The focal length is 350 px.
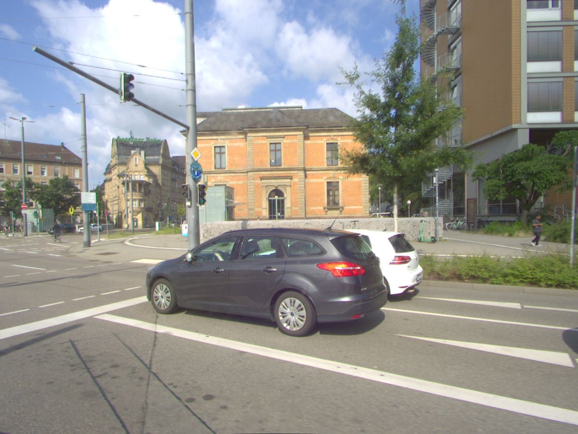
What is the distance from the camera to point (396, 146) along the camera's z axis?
9779 millimetres

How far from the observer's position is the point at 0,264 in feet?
48.6

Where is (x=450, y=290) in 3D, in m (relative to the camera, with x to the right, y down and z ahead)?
(3.83, 1.68, 8.60)

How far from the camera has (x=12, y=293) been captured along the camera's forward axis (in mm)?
8179

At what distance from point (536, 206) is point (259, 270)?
3225cm

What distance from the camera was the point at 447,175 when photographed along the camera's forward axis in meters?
35.3

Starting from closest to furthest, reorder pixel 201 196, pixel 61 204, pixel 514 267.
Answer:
1. pixel 514 267
2. pixel 201 196
3. pixel 61 204

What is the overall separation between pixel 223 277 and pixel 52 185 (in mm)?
85848

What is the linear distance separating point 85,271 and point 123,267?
5.56ft

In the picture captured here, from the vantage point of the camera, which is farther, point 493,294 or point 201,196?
point 201,196

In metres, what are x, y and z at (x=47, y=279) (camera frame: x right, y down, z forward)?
(-7.34, 1.82, 10.42)

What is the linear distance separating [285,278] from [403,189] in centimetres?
730

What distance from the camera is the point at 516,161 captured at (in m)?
25.7

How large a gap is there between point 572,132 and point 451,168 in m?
20.3

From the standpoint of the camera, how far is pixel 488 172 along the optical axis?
2662 cm

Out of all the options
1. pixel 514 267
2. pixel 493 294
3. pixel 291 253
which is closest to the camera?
pixel 291 253

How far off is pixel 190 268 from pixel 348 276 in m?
2.67

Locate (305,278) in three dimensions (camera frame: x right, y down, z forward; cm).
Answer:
(22, 81, 485)

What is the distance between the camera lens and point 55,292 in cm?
836

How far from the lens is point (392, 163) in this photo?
10.3m

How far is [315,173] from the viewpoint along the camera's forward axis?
39.0 m

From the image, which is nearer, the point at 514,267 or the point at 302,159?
the point at 514,267

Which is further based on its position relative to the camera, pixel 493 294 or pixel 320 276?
pixel 493 294
